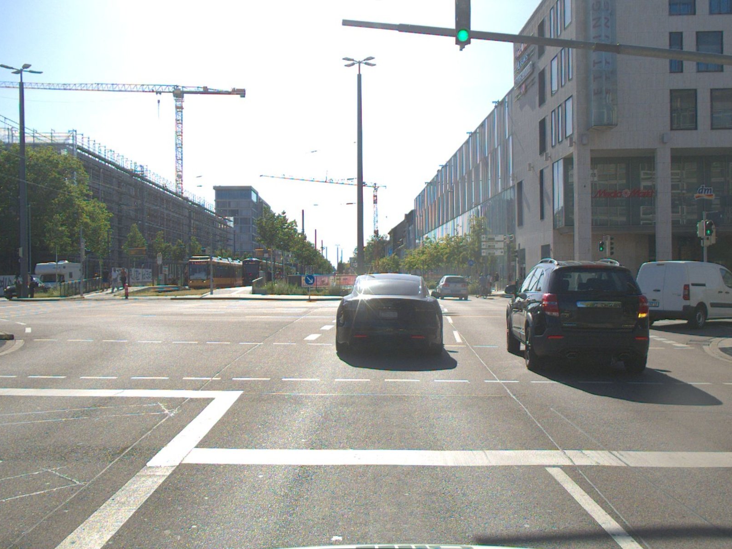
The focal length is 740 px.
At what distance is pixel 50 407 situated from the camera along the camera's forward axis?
8224 mm

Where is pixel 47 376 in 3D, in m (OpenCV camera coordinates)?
(-4.56, 1.39, 10.65)

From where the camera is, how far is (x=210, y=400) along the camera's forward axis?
8911mm

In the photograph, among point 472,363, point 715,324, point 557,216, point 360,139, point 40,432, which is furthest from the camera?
point 557,216

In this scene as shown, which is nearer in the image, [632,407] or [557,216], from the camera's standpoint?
[632,407]

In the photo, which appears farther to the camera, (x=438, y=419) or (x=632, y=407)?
(x=632, y=407)

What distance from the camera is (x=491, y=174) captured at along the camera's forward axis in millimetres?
76427

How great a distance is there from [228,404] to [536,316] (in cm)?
530

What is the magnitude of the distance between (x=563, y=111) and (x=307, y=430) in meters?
46.9

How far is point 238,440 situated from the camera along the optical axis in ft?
22.5

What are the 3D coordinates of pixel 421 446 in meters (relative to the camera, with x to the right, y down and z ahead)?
(0.50, 1.48, 6.67)

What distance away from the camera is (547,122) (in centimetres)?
5421

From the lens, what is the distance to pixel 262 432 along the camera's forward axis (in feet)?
23.5

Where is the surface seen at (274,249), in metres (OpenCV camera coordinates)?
(-6.77, -1.76, 54.49)

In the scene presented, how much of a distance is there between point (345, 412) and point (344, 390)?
4.30 feet

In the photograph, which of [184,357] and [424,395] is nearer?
[424,395]

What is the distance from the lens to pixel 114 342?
49.6ft

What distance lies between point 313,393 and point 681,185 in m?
47.1

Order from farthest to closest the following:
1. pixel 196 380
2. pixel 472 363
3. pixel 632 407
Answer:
pixel 472 363, pixel 196 380, pixel 632 407

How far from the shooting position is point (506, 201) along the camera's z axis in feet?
228

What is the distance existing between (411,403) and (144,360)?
18.5ft

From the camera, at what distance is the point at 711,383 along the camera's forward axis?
10.4 metres

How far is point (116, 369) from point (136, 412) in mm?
3374
